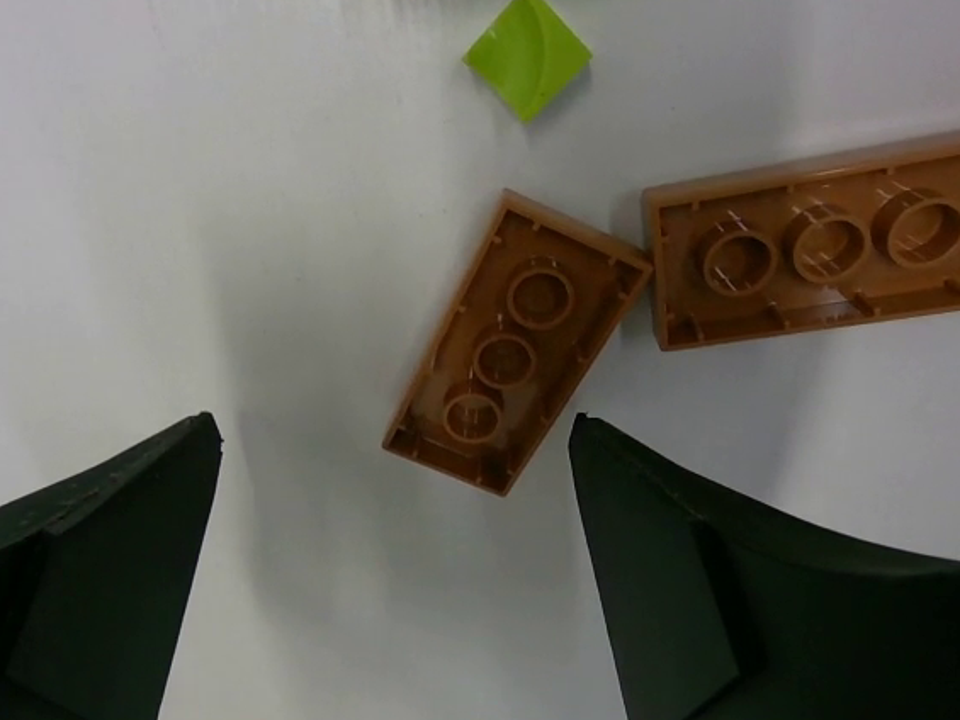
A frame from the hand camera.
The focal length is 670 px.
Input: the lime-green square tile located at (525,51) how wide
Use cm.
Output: approximately 1.6 cm
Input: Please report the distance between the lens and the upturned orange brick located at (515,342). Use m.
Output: approximately 0.138 m
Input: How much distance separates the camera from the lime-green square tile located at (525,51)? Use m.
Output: approximately 0.112 m
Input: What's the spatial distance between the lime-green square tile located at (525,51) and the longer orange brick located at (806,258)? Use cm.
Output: approximately 6.5 cm
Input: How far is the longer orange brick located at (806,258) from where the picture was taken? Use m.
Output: approximately 0.123 m
